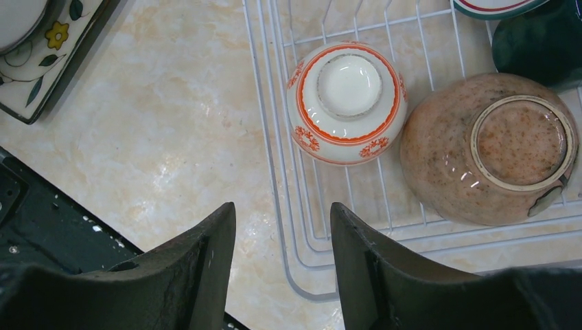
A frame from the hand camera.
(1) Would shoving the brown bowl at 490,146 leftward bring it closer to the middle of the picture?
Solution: Yes
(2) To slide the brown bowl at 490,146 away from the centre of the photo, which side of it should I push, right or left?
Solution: Left
